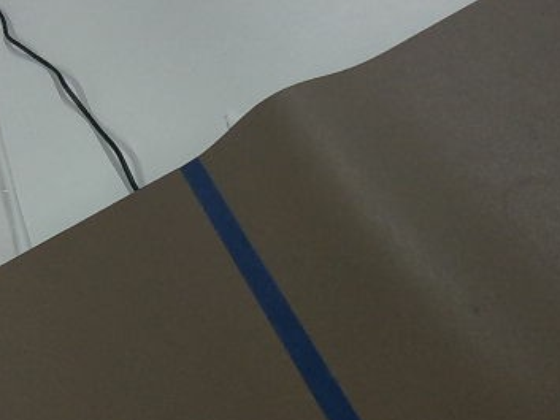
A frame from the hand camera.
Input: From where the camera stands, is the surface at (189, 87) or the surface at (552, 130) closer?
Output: The surface at (552, 130)
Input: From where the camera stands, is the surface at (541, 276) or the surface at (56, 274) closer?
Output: The surface at (541, 276)
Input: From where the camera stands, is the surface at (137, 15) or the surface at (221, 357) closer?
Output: The surface at (221, 357)
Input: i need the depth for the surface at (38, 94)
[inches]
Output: Approximately 21.9 in
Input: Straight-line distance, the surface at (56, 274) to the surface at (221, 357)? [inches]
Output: Approximately 3.6 in
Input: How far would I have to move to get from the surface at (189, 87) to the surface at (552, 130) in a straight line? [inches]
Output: Approximately 11.0 in
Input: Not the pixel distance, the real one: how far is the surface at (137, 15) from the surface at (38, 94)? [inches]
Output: Approximately 3.9 in
